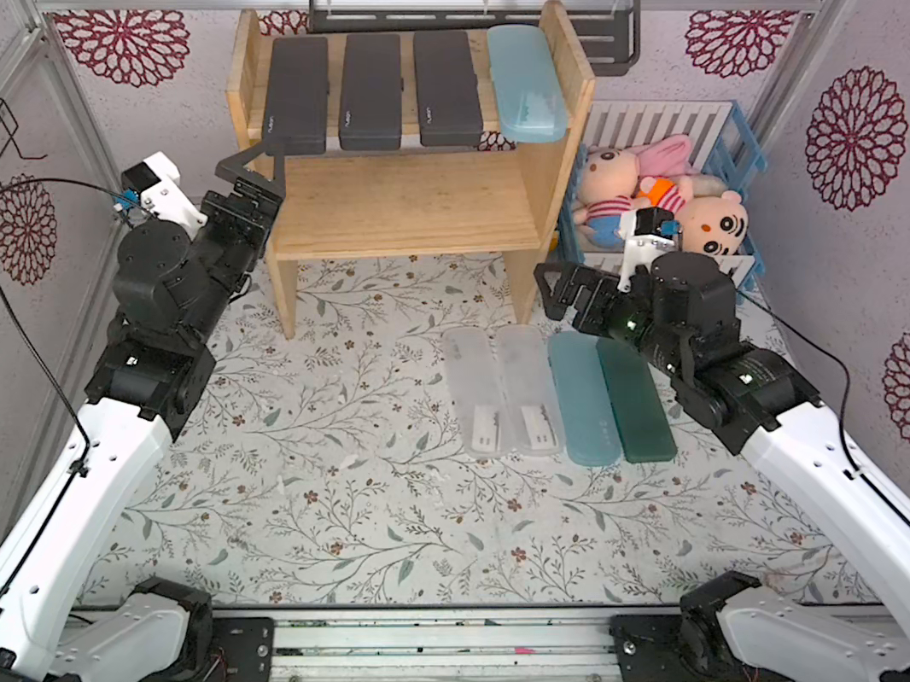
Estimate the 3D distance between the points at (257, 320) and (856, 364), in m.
0.920
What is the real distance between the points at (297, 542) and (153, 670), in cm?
25.6
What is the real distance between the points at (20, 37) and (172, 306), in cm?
68.9
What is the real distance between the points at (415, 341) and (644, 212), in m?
0.479
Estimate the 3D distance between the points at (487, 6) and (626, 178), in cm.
36.4
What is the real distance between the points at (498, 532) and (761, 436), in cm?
43.7
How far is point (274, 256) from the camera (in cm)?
88.7
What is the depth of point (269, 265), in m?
0.896
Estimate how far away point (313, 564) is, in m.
0.823
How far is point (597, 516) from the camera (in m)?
0.860
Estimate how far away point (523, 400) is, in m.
0.971
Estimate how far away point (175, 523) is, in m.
0.856
